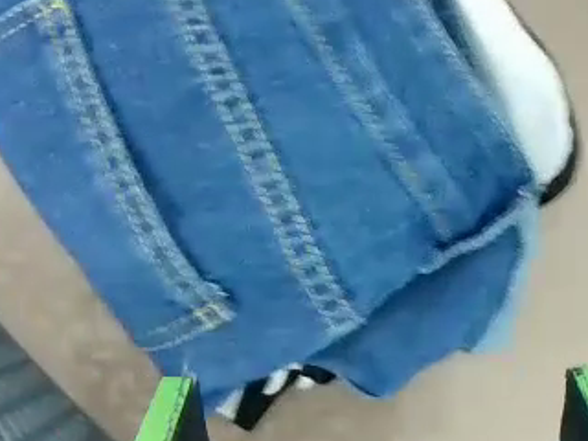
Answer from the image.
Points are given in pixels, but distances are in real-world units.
point <26, 24> to point <129, 326> dist ... 11 cm.
point <57, 272> camera distance ... 34 cm.
point <190, 395> camera range ... 13 cm.
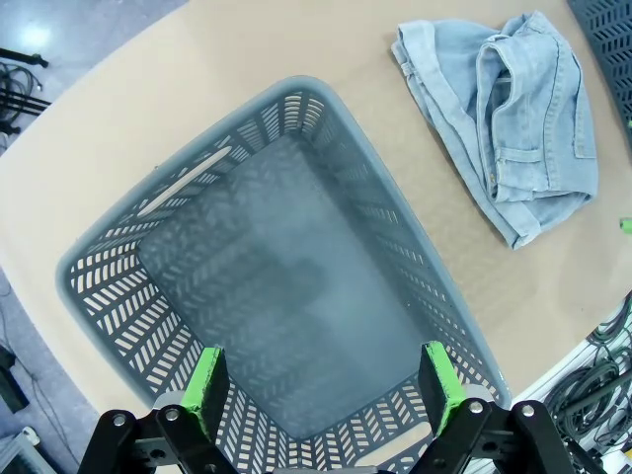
point <570, 326> to point <498, 294> dist ... 15 cm.
point <204, 104> camera distance ... 31 cm.
point <430, 30> camera range ... 27 cm.
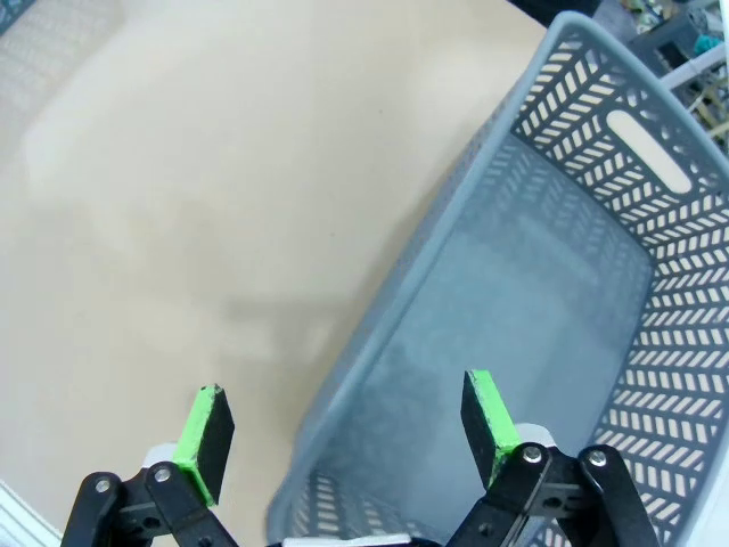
point <571, 19> to point <401, 457> dist ... 28 cm.
point <571, 19> camera distance ... 17 cm.
point <443, 54> camera range ... 30 cm.
